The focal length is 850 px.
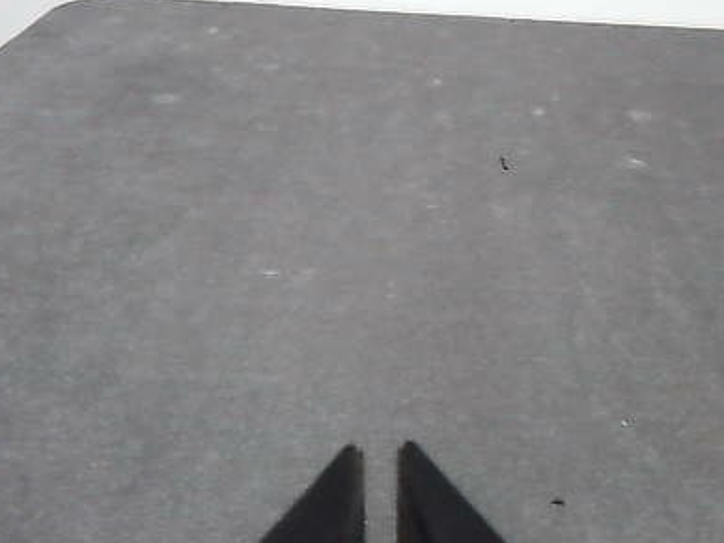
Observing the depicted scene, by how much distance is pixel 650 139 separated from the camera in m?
0.516

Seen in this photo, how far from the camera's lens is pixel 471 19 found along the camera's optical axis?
0.709 meters

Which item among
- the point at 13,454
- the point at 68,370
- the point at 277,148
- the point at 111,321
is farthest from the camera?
the point at 277,148

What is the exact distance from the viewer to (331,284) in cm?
37.4

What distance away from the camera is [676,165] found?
486 mm

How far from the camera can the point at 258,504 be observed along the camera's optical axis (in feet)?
0.881

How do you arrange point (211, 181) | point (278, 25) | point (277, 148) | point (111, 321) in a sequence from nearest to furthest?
1. point (111, 321)
2. point (211, 181)
3. point (277, 148)
4. point (278, 25)

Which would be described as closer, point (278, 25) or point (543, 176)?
point (543, 176)

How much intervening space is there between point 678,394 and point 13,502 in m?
0.234

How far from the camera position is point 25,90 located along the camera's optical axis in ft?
1.802

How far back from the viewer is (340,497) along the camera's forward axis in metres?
0.104

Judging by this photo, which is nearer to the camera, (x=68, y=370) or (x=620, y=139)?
(x=68, y=370)

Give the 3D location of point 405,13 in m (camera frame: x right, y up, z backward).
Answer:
(0.037, 0.219, -0.720)

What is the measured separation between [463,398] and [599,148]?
249 millimetres

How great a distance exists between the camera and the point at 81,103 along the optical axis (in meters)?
0.534

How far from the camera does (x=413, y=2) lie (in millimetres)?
717

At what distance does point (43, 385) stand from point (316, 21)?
0.457 meters

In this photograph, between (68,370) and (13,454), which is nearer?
(13,454)

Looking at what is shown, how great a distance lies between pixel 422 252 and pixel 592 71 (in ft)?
0.948

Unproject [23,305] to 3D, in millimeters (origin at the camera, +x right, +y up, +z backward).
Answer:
(-139, -14, -354)

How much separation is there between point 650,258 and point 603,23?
379mm

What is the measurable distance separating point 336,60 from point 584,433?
0.392 meters

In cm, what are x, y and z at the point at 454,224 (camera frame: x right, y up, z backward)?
(4.6, 2.3, -42.0)
